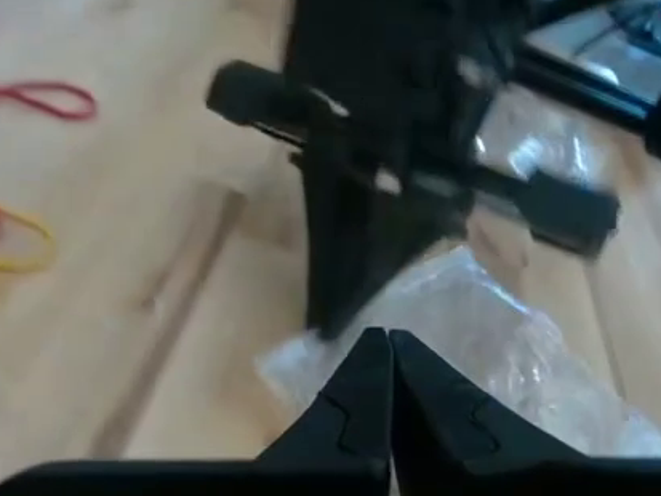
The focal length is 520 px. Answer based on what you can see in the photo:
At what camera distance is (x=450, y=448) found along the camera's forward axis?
60mm

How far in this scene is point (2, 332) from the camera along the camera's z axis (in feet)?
0.64

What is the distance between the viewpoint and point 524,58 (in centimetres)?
56.0

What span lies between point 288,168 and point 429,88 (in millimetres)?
164

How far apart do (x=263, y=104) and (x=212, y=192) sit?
0.242 ft

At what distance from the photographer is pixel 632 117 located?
21.80 inches

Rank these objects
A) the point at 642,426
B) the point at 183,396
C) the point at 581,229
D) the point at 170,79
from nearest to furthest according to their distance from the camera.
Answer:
the point at 581,229 → the point at 183,396 → the point at 642,426 → the point at 170,79

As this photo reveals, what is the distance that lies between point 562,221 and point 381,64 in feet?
0.27

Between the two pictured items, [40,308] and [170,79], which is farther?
[170,79]

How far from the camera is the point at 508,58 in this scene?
0.671 feet

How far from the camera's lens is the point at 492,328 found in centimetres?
26.6

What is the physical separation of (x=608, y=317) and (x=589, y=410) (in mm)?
87

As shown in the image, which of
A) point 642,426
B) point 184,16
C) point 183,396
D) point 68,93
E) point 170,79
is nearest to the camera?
point 183,396

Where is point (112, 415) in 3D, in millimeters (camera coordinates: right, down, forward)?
(-79, 61, 186)

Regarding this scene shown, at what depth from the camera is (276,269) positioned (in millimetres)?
260

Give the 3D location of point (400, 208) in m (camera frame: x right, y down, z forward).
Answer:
(0.028, -0.015, 0.207)

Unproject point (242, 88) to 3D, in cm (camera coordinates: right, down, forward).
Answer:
(-3.8, -7.0, 23.1)

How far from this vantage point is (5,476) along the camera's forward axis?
0.16 m

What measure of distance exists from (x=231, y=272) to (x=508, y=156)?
274mm

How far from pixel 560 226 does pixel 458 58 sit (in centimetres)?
6.6

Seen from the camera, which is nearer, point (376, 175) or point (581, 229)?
point (581, 229)

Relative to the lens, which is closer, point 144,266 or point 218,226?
point 144,266

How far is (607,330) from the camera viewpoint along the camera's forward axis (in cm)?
30.9
